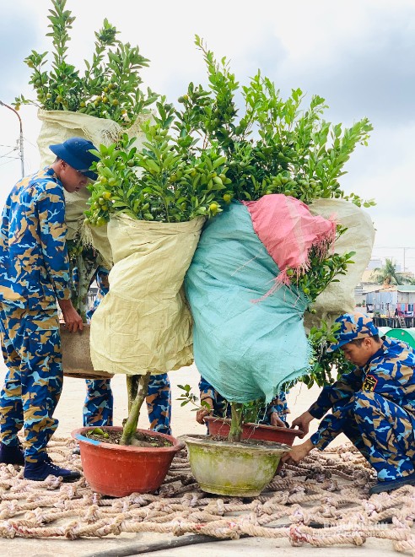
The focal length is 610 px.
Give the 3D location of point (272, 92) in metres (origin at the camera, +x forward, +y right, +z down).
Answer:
(3.49, 0.37, -1.06)

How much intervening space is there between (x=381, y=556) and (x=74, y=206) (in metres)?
2.75

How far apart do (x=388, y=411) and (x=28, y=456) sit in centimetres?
218

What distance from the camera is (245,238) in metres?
3.31

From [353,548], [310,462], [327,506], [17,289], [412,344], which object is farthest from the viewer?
[412,344]

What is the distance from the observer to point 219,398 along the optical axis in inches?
177

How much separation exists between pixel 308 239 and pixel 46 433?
2.02 m

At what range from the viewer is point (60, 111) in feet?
13.4

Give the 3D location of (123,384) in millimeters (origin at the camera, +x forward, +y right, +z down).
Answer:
(9336, -1280, 1615)

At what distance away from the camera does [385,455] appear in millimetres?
3500

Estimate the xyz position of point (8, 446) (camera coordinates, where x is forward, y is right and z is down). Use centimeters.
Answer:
(416, -135, 114)

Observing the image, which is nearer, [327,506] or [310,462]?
[327,506]

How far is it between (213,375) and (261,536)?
823mm

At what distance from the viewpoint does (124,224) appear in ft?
10.8

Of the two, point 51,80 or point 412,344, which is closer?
point 51,80

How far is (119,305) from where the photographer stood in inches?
127

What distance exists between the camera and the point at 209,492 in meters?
3.34

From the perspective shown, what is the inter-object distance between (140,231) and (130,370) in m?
0.76

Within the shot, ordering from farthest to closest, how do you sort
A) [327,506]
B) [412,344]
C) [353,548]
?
1. [412,344]
2. [327,506]
3. [353,548]

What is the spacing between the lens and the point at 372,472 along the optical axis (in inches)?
164

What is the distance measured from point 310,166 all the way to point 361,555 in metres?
2.01

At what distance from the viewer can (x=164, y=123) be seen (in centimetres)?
328
